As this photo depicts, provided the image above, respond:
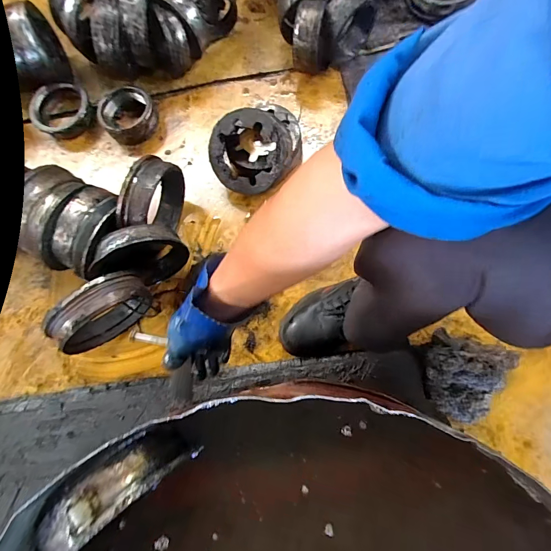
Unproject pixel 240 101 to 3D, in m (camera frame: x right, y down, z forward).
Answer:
(-0.085, -0.427, 0.901)

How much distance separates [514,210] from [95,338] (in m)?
0.72

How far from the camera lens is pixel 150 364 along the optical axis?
72.6 cm

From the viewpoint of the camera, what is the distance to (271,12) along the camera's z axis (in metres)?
0.95

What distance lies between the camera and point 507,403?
66.9cm

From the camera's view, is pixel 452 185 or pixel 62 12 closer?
pixel 452 185

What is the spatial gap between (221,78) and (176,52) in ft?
0.43

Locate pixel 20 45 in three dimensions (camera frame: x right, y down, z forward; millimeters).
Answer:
(-544, -490, 783)

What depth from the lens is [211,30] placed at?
92.8cm

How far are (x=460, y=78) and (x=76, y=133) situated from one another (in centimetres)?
93.9

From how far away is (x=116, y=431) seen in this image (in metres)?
0.68

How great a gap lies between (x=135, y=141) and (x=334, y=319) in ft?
2.07

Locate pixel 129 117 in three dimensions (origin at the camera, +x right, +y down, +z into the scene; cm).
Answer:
(-35.4, -38.3, 88.7)

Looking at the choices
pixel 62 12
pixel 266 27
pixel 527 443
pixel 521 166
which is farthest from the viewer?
pixel 266 27

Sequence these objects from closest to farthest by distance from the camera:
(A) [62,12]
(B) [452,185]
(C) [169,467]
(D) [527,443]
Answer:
(B) [452,185] < (C) [169,467] < (D) [527,443] < (A) [62,12]

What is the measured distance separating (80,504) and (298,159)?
72.2cm

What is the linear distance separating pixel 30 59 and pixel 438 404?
3.552 feet

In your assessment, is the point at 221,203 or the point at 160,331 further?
the point at 221,203

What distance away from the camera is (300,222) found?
11.20 inches

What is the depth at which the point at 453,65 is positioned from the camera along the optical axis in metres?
0.19

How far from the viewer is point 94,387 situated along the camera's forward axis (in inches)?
28.09

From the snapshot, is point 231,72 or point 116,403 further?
point 231,72

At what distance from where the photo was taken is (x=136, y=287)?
2.116 feet
